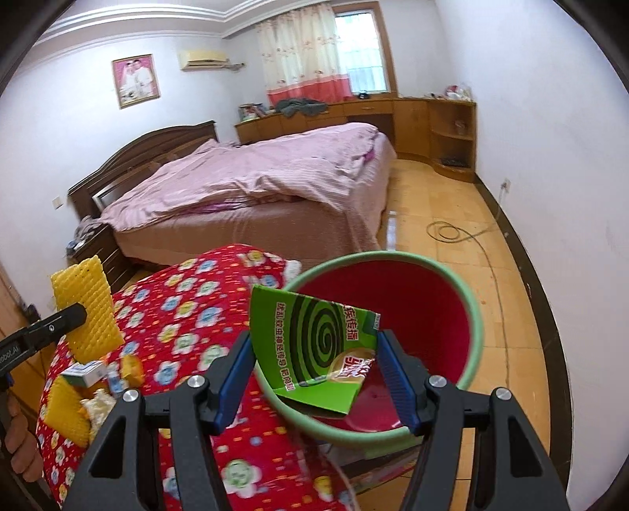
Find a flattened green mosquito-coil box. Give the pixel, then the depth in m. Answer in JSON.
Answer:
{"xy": [318, 342], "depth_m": 0.111}

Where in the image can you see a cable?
(452, 236)

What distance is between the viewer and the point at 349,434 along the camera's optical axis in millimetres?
166

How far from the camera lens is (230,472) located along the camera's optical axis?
0.151 m

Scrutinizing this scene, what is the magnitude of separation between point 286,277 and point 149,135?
8.452ft

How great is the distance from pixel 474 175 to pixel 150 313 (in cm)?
251.5

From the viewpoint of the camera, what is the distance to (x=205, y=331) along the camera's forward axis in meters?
0.293

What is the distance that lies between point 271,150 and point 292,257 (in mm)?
1103

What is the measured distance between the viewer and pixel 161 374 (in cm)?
24.6

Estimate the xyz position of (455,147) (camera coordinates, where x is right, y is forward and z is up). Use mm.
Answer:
(1441, 1942, 1295)

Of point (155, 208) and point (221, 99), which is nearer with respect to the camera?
point (155, 208)

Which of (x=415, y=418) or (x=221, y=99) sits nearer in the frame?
(x=415, y=418)

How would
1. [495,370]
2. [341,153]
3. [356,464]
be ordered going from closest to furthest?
[356,464], [495,370], [341,153]

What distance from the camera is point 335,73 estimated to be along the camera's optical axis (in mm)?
2393

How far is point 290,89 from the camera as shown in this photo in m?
2.736

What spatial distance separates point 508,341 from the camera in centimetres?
69.8

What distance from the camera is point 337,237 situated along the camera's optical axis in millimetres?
827

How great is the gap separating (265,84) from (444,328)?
3997mm

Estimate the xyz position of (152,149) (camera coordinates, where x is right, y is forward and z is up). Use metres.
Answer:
(-1.730, 1.880, 1.310)
